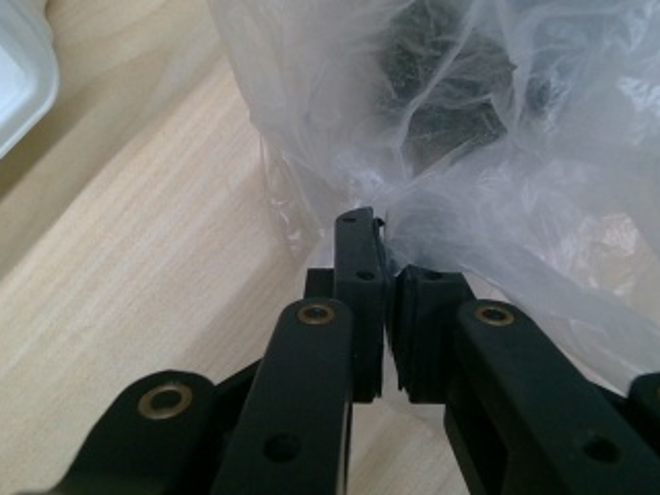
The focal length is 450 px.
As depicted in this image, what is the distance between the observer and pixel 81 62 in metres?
0.150

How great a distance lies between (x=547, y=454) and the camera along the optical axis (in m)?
0.047

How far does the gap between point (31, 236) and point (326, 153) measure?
0.092m

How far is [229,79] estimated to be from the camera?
149 mm

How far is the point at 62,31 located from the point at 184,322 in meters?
0.108

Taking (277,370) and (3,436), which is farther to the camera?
(3,436)

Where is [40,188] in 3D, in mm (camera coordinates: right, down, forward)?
(-89, -18, 140)

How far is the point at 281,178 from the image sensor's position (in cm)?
13.6

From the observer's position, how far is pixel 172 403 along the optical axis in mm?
62

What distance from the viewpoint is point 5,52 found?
14.8 cm

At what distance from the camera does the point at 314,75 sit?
0.474 feet

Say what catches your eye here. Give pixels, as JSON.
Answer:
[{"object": "bag", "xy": [574, 155]}]

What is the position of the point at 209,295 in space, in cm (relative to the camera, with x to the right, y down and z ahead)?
(-3.6, 1.4, 13.4)

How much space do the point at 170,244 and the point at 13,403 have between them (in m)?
0.060

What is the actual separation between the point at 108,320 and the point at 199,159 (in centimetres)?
5.6

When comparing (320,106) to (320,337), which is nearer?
(320,337)

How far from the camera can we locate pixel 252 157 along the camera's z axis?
0.465 ft

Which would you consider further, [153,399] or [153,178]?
[153,178]
